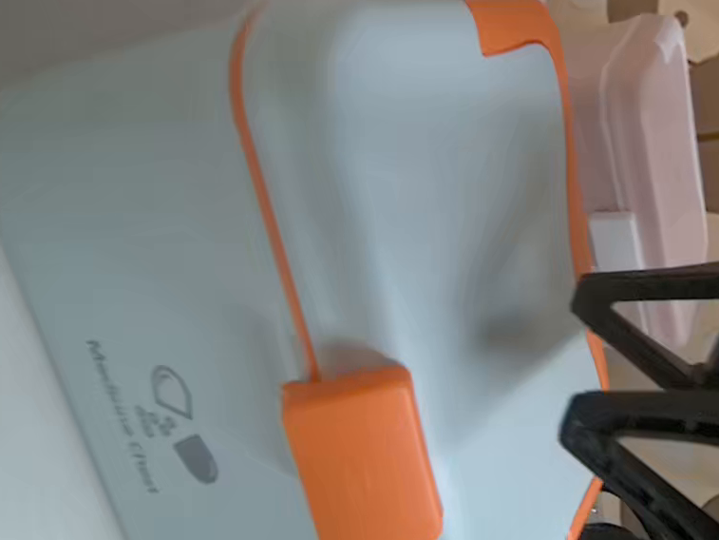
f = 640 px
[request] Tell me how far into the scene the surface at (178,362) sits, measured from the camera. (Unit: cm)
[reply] ~22.1 cm
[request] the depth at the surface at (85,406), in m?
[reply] ~0.257 m
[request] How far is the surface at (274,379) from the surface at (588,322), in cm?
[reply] ~10.5 cm
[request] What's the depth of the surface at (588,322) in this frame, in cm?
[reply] ~21.5 cm
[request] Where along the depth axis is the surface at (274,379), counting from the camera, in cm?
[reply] ~19.8 cm
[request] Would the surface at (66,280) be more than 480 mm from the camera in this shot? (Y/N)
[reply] N
